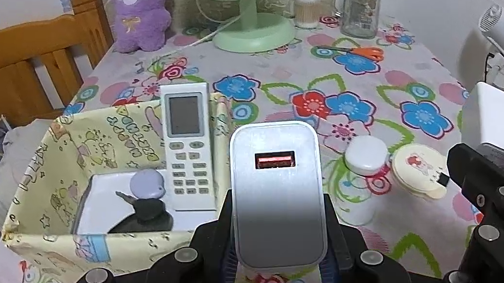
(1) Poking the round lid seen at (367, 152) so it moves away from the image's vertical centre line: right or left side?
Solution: Left.
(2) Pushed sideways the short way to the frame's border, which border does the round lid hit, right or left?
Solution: Right.
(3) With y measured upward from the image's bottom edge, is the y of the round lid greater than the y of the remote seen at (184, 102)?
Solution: No.
